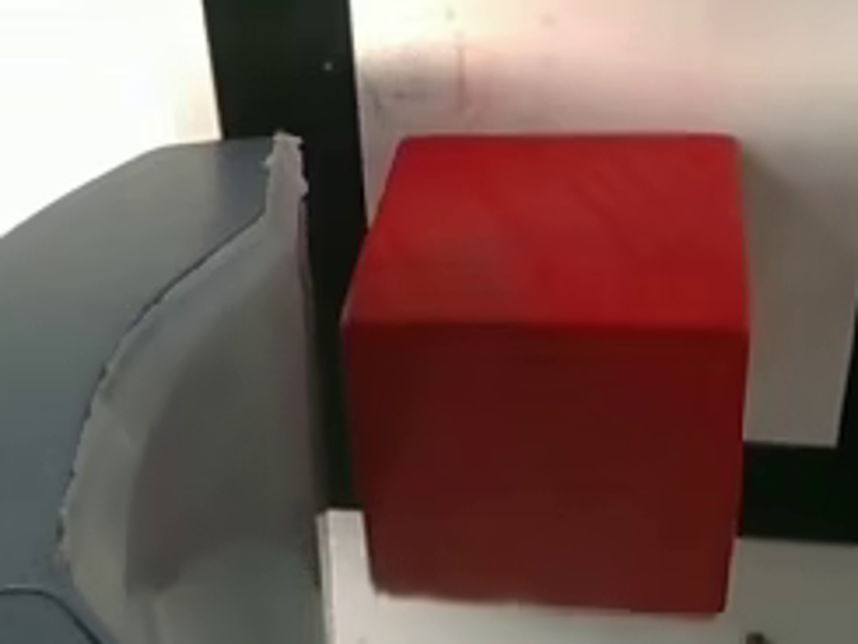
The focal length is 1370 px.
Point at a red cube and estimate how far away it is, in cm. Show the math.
Position in the image: (548, 295)
Edges: (348, 376), (744, 376)
Size in pixels = 744 − 348 = 396 px
True size ≈ 3.8 cm
Depth = focal length × true size / size in pixels = 1370 × 3.8 / 396 = 13.1 cm
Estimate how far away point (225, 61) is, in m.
0.169
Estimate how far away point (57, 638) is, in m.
0.072
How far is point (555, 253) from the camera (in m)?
0.140
